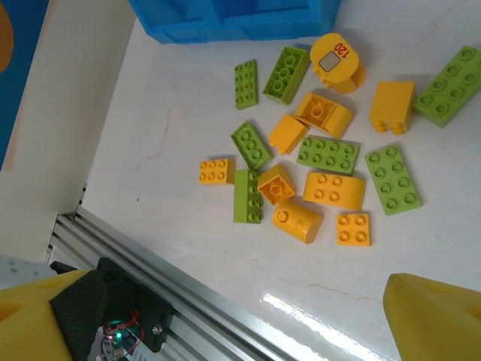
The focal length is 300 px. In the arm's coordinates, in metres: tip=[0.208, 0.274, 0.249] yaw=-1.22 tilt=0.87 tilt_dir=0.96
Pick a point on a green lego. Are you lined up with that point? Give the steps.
Green lego: pixel (456, 84)
Spot straight below the gripper: (377, 258)
Error right in the picture: about 0.080 m
Error up in the picture: about 0.151 m
Picture right, in the arm's axes = (cos(yaw), sin(yaw)) = (cos(-1.22), sin(-1.22)) = (0.344, -0.939)
Picture up, in the arm's axes = (-sin(yaw), cos(yaw)) = (0.939, 0.344)
Move = error right * picture right + error up * picture up = 0.080 * (0.344, -0.939) + 0.151 * (0.939, 0.344) = (0.169, -0.023) m
Goal = tip + move = (0.208, 0.274) + (0.169, -0.023) = (0.377, 0.251) m
Length of the move = sqrt(0.169^2 + (-0.023)^2) = 0.171 m
Lined up (within 0.02 m)? 0.171 >= 0.02, so no
